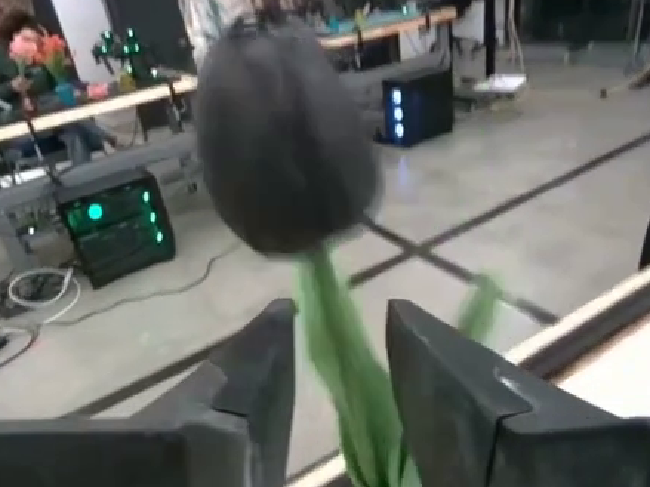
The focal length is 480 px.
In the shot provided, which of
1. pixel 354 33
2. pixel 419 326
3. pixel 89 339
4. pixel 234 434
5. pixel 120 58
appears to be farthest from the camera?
pixel 354 33

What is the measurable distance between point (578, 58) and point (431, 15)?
7.802ft

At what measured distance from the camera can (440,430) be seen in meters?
0.077

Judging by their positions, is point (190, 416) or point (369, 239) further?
point (369, 239)

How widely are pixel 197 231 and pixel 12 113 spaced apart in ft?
3.755

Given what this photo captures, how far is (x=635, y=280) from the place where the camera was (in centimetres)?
53.6

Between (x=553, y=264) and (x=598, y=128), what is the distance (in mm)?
1783

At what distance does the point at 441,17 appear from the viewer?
351.9 centimetres

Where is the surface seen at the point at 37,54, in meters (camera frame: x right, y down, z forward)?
(-1.497, -0.988, 2.382)

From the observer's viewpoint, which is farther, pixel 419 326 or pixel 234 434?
pixel 419 326

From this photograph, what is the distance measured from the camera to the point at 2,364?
200.0 cm

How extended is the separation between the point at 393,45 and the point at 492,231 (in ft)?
6.777

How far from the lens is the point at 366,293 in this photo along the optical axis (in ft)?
6.830

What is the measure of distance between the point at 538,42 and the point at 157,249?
4.797m

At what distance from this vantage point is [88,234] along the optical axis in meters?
2.347

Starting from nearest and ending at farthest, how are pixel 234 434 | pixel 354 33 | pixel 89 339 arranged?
pixel 234 434 → pixel 89 339 → pixel 354 33

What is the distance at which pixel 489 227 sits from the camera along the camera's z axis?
2.427 m

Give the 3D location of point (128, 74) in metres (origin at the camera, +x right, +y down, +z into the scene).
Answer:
(-1.130, -0.967, 2.664)

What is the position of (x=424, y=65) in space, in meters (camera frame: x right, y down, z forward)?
(0.716, -1.295, 3.520)

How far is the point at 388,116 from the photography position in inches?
140.78

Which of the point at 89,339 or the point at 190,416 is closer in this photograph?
the point at 190,416

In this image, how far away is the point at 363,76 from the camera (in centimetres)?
360.1
